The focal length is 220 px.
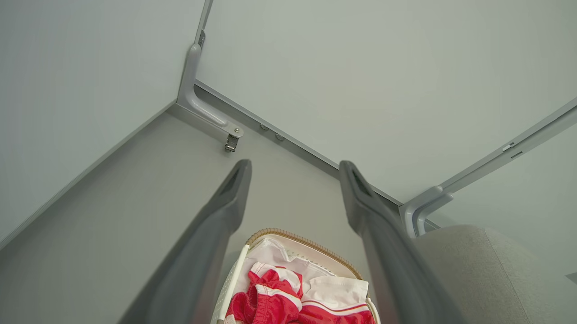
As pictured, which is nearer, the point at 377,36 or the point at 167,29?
the point at 167,29

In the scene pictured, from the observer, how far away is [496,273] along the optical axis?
46.9cm

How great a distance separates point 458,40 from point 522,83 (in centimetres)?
22.4

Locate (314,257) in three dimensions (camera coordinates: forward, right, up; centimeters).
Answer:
(48.3, 5.7, -22.7)

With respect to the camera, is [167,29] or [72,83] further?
[167,29]

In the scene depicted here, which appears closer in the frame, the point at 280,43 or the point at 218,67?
the point at 280,43

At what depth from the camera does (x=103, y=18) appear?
0.26m

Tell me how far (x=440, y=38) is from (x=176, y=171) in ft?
2.41

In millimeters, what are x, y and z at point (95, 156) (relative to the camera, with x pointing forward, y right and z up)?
(398, -362, -4)

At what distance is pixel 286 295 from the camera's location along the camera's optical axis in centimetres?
37.8

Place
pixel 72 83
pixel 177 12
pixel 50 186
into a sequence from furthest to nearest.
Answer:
1. pixel 177 12
2. pixel 50 186
3. pixel 72 83

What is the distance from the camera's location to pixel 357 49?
56.8cm

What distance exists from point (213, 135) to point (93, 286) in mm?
456

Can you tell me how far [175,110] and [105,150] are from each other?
294 mm

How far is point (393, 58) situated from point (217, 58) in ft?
1.61

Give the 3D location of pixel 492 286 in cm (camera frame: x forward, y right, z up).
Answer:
(45.5, 44.7, -29.0)

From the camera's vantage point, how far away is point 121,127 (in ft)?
1.41

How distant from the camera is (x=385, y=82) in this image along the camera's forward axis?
23.98 inches

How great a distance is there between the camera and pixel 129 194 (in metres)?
0.48

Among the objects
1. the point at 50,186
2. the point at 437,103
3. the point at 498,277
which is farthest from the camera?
the point at 437,103

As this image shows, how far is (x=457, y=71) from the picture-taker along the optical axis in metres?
0.56

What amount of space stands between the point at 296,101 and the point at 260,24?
234 mm

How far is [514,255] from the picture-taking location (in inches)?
19.74
